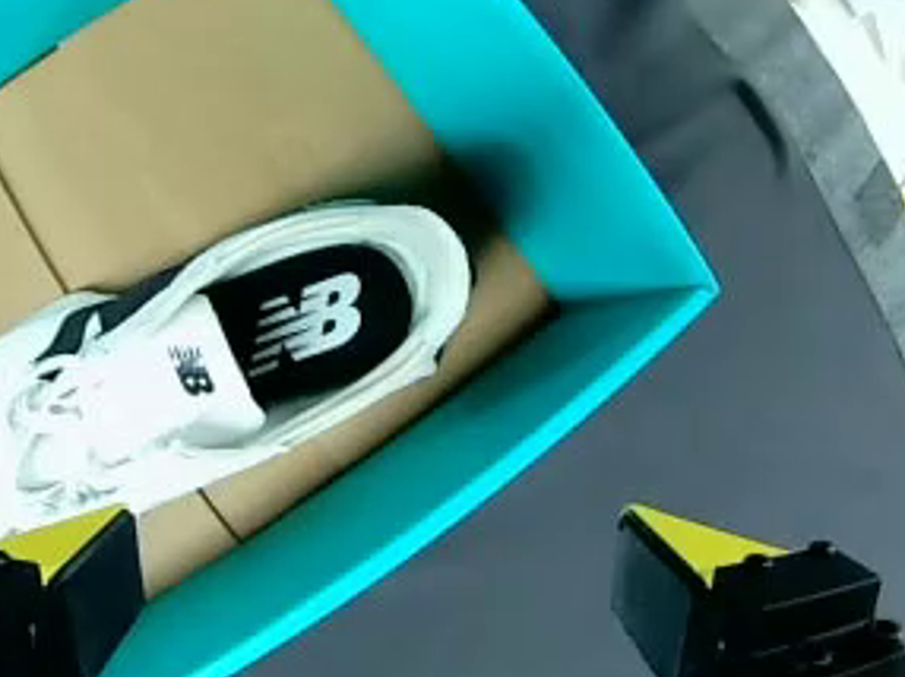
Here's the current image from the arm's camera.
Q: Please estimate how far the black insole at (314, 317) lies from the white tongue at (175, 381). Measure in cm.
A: 8
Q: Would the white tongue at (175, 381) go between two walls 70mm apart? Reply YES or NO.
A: YES
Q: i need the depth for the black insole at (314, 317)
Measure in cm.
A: 29
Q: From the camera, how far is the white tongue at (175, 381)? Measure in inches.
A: 9
